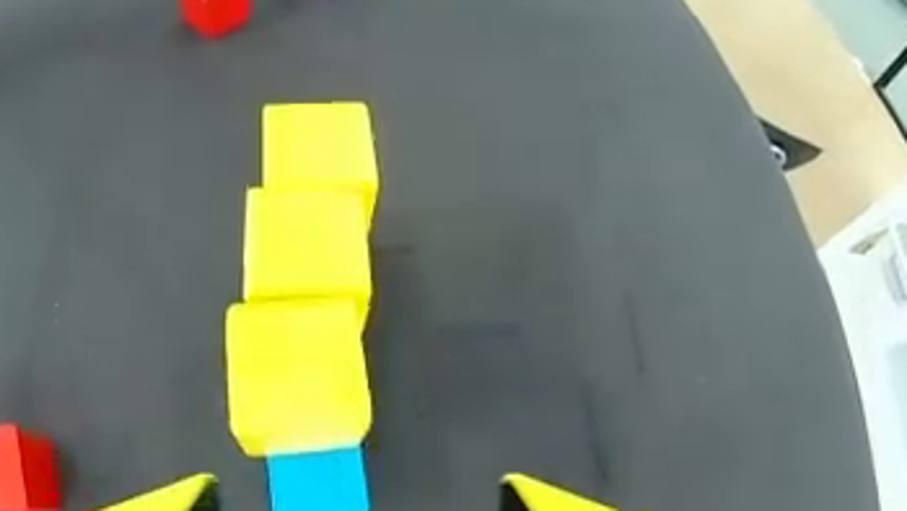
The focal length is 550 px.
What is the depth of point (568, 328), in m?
0.223
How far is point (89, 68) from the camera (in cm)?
25.9
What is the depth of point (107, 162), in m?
0.233
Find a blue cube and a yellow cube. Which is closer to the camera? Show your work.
Blue cube: pixel (314, 486), depth ≈ 15.7 cm
Yellow cube: pixel (296, 369), depth ≈ 11.7 cm
Compare the depths: 11.7 < 15.7
Answer: yellow cube
